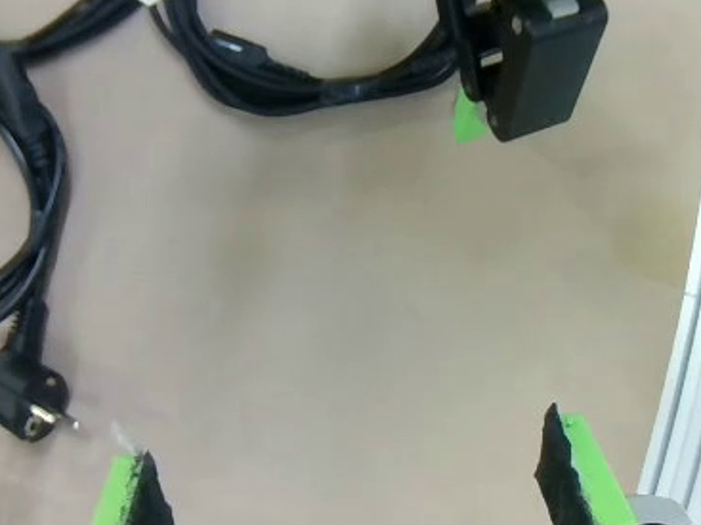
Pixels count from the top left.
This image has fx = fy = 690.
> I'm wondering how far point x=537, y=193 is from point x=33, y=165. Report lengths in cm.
Around 25.2 centimeters, point to point.
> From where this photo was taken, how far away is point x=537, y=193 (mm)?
Point x=537, y=193 sits about 333 millimeters away.
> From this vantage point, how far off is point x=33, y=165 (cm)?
Maybe 32.1 centimeters.
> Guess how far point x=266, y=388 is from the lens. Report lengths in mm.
That's 323 millimeters.
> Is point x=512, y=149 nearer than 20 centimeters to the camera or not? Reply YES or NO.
NO
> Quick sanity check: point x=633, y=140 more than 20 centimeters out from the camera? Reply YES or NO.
YES
